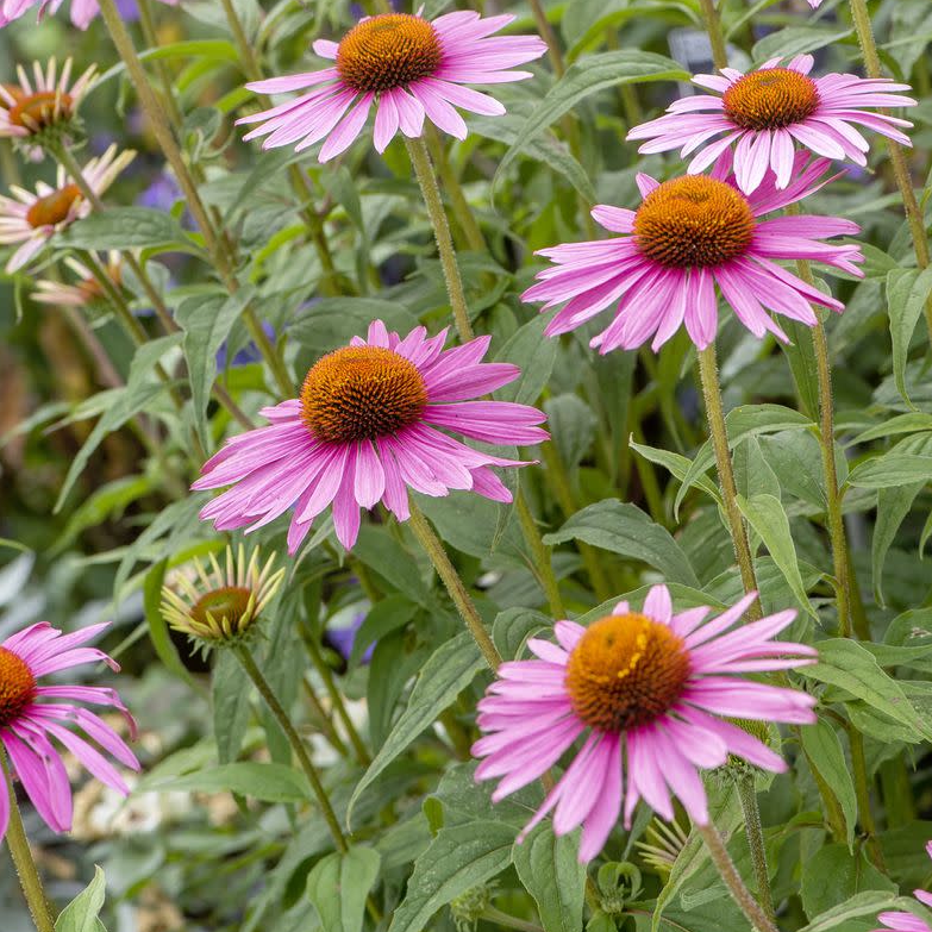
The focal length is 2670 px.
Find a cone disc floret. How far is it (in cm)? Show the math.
Position in the image: (362, 395)
Opposite edges: (301, 404), (425, 385)
Span in the image = √((425 − 301)² + (404 − 385)²) = 125 px
Physical span ≈ 3.7 cm
Depth = focal length × physical span ÷ span in the image = 2670 × 3.7 ÷ 125 = 79.0 cm
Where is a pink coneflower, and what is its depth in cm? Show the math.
Position in the image: (374, 436)
Opposite edges: (195, 487), (518, 374)
Span in the image = √((518 − 195)² + (487 − 374)²) = 342 px
Physical span ≈ 10.1 cm
Depth = focal length × physical span ÷ span in the image = 2670 × 10.1 ÷ 342 = 78.9 cm
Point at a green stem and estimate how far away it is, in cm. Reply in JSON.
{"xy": [905, 191], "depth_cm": 84.2}
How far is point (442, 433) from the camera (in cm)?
79.1
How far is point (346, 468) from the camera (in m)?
0.780
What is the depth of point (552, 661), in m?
0.707
